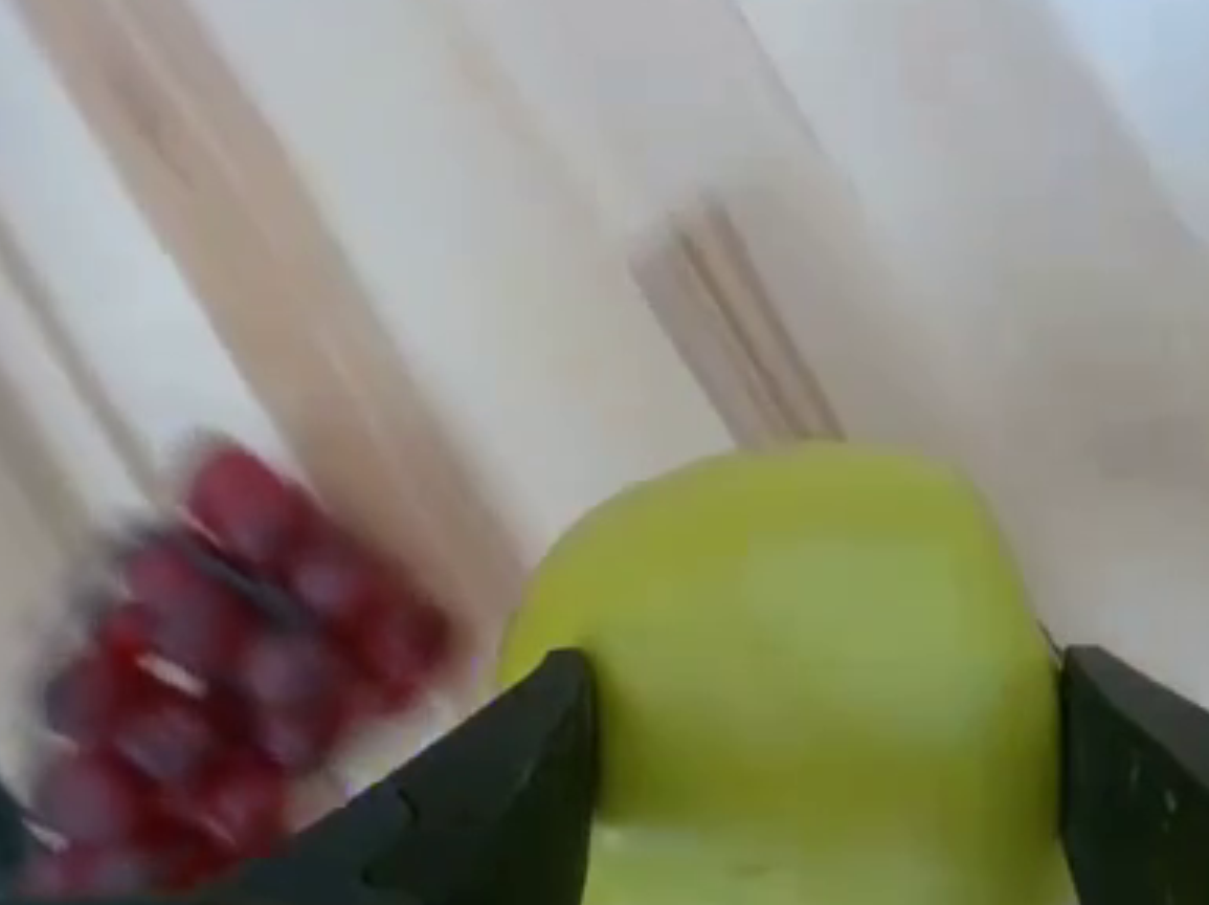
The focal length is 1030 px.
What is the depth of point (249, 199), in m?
0.228
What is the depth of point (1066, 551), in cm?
18.9
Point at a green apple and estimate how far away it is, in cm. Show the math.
Position in the image: (783, 595)
Endpoints: (596, 812), (1055, 679)
Span in the image = √((1055 − 596)² + (812 − 679)²) = 478 px
Real span ≈ 4.8 cm
Depth = focal length × real span / span in the image = 1030 × 4.8 / 478 = 10.3 cm
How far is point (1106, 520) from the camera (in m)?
0.186
